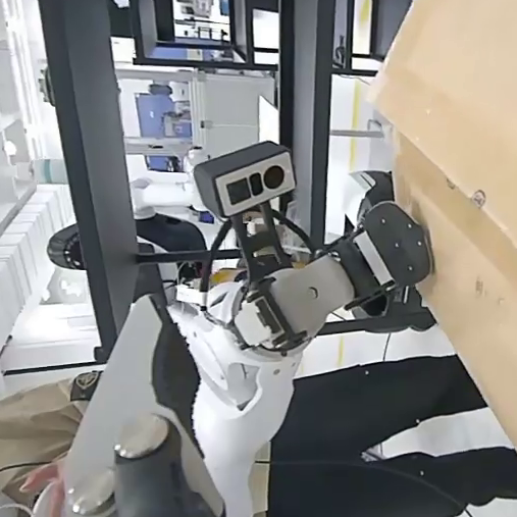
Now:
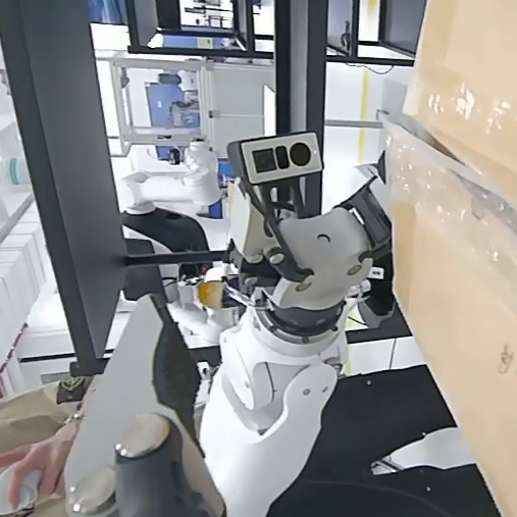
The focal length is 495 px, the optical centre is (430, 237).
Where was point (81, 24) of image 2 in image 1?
[104, 40]
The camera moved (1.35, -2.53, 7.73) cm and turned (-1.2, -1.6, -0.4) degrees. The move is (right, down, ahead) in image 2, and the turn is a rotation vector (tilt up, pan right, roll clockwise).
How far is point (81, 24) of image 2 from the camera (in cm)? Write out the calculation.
In image 1: (104, 40)
Lens distortion: too large to triangulate
Estimated depth ~ 70.0 cm
